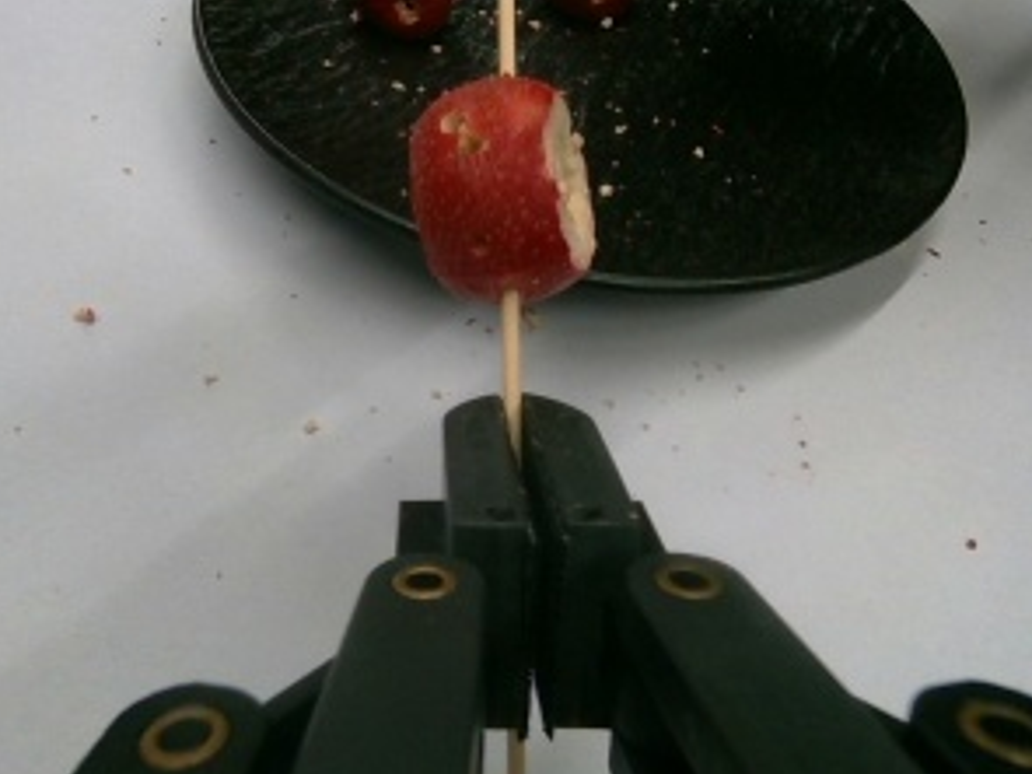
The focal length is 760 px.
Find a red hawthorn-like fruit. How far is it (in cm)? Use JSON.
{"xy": [498, 173], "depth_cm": 8.9}
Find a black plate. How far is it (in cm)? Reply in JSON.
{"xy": [771, 106], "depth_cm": 21.2}
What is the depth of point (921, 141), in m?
0.194
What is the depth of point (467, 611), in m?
0.067
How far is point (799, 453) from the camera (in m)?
0.160
